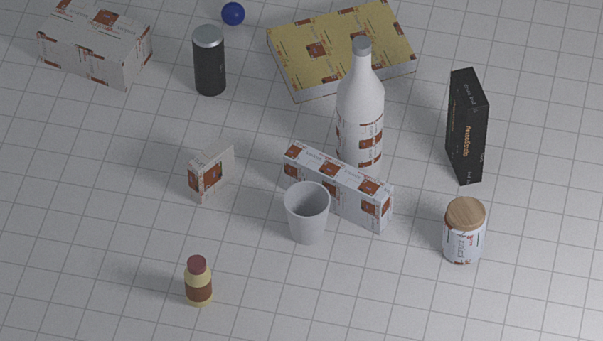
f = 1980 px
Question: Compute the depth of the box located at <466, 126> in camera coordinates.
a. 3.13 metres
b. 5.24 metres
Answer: a.

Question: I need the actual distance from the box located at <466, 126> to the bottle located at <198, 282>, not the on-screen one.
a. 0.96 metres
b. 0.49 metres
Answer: b.

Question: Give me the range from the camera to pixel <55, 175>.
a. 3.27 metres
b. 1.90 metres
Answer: a.

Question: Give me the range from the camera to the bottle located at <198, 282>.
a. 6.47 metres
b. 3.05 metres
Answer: b.

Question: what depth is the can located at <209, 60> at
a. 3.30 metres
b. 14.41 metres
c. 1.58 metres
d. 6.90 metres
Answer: a.

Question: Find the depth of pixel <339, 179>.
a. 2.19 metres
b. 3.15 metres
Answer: b.

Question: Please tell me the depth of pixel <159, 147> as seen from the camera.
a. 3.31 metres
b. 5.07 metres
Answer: a.

